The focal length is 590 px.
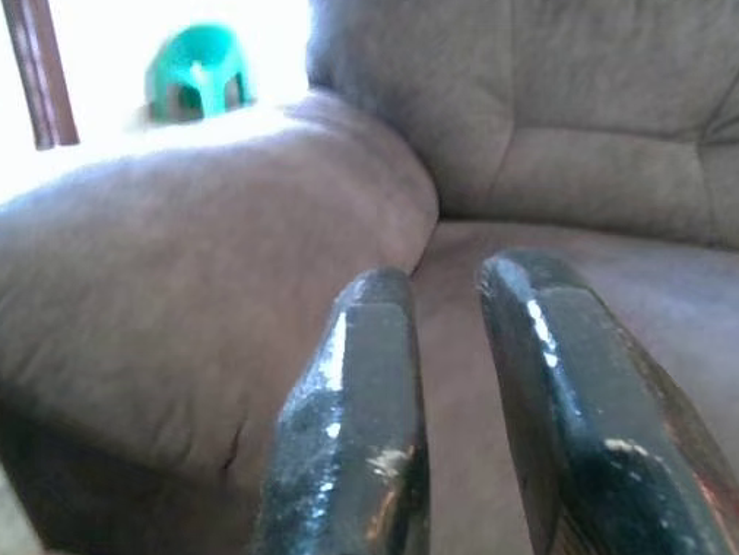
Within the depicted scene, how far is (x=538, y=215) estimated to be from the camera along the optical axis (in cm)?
74.8

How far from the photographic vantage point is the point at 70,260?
328 millimetres

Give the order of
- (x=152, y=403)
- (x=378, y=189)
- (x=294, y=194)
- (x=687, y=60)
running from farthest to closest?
(x=687, y=60), (x=378, y=189), (x=294, y=194), (x=152, y=403)

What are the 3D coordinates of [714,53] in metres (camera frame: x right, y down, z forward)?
(0.410, -0.266, 0.700)

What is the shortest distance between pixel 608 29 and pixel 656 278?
0.321 m

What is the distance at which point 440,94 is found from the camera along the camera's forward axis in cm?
73.6

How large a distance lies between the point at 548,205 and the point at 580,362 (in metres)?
0.715

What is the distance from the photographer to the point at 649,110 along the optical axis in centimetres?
71.4

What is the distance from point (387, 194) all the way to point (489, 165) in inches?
7.61

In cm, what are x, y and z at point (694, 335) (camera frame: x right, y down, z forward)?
(27.1, 4.8, 48.6)

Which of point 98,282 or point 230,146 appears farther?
point 230,146

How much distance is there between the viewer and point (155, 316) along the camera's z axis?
321 mm

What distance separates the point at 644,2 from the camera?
2.323ft

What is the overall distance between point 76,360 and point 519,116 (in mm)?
595

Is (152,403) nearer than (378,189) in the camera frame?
Yes

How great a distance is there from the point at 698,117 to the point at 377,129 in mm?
389

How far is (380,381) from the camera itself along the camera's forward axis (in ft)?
0.203

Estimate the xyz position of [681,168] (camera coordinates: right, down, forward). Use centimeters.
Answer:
(38.2, -13.4, 72.0)

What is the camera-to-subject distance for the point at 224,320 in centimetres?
33.4

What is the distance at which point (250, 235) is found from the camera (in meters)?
0.394

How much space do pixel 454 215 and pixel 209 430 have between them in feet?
1.715

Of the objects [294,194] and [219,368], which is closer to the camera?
[219,368]

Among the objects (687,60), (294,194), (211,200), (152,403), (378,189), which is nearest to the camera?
(152,403)
